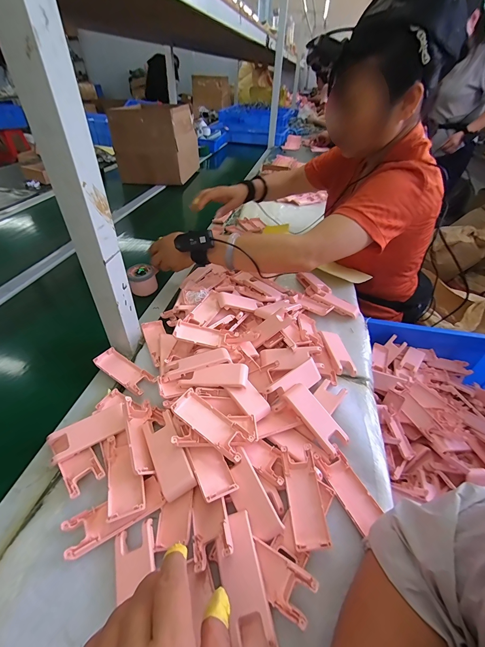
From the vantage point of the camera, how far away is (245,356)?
460 millimetres

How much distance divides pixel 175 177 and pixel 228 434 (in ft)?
3.825

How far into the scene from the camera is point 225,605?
192mm

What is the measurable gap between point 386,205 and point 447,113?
1541 mm

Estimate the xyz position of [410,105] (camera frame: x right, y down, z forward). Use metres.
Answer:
(0.309, -0.401, 0.530)

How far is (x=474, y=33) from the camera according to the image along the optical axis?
1347 mm

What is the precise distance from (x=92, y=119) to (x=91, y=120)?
2.5 centimetres

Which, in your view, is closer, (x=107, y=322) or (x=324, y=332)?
(x=107, y=322)

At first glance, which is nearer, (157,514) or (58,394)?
(157,514)

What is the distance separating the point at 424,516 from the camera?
10.11 inches

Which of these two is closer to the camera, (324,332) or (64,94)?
(64,94)

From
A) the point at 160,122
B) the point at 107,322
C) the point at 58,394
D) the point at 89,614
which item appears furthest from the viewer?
the point at 58,394

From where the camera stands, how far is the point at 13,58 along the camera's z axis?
0.833 feet

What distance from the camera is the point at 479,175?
6.969 feet

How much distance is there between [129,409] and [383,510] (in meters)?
0.333

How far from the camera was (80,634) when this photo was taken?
25.8cm

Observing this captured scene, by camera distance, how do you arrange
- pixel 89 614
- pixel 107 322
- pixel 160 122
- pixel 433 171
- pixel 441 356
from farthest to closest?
pixel 160 122 > pixel 441 356 > pixel 433 171 > pixel 107 322 > pixel 89 614

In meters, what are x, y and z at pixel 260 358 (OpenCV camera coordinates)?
(0.030, 0.059, 0.487)

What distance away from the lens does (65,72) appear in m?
0.275

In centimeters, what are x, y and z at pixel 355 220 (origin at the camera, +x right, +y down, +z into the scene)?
(21.0, -19.1, 53.6)

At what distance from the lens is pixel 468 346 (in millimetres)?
700

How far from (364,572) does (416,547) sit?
5.9 centimetres

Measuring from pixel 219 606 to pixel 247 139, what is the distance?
227.3 cm
